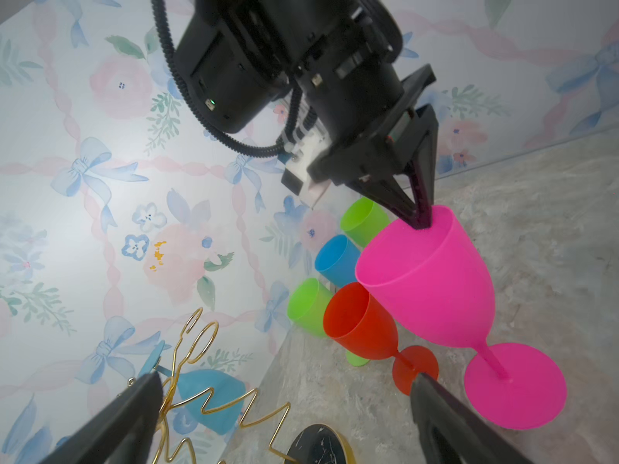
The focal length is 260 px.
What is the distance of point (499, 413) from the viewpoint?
0.768 ft

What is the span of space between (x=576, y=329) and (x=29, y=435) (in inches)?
36.66

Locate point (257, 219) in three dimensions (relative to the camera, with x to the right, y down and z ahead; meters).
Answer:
(-0.158, -0.034, 0.765)

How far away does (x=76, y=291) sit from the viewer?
20.98 inches

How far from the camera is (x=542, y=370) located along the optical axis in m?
0.239

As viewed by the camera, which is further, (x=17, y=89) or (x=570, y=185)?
(x=17, y=89)

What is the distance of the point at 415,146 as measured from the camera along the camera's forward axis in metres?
0.174

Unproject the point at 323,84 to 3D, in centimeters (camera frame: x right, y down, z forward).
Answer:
(0.8, -9.1, 17.7)

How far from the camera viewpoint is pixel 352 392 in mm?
478

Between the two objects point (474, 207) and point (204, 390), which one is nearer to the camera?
point (474, 207)

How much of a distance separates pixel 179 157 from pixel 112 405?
70.7 cm

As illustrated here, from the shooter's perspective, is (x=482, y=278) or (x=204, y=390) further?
(x=204, y=390)

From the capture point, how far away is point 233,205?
732mm

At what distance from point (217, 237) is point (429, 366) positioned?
555 millimetres

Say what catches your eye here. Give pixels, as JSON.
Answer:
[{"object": "gold wine glass rack", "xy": [166, 404]}, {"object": "pink wine glass", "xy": [434, 281]}]

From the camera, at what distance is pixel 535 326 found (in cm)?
35.5

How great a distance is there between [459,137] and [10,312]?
105.9cm

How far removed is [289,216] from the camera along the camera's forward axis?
819 mm
